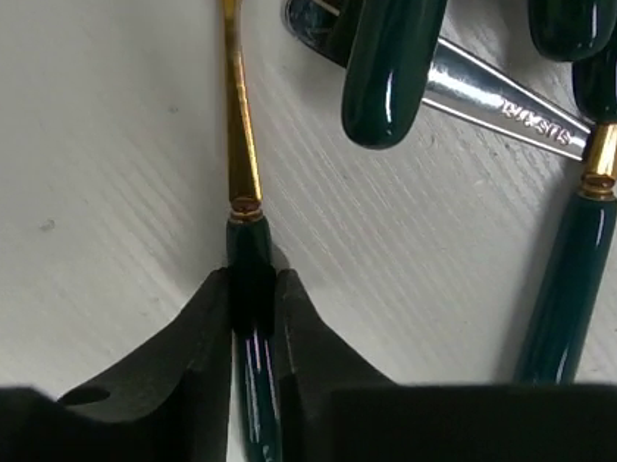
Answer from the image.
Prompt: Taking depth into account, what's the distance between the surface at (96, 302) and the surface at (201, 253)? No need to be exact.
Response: 3 cm

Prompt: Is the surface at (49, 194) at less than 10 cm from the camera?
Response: No

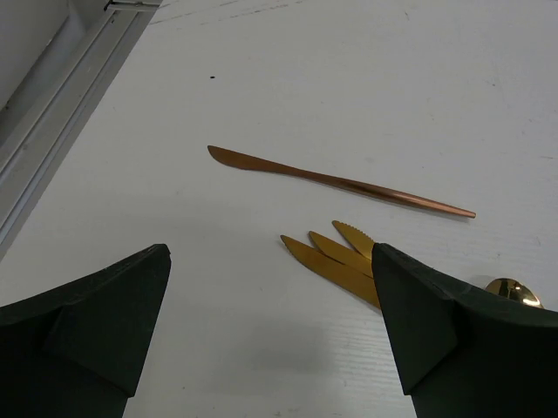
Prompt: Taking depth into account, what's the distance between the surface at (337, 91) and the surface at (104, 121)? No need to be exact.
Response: 21 cm

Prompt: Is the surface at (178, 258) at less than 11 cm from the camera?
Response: No

